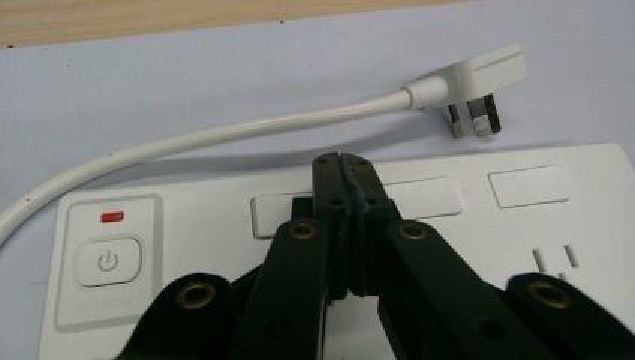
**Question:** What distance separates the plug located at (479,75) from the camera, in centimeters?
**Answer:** approx. 12.7 centimeters

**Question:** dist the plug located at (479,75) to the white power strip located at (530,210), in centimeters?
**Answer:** approx. 5.5 centimeters

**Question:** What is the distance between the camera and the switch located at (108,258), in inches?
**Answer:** approx. 3.8 inches

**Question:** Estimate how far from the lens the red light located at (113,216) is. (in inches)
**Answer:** approx. 4.0 inches

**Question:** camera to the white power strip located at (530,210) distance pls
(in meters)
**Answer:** approx. 0.119 meters

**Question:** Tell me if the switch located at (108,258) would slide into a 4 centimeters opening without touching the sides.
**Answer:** yes

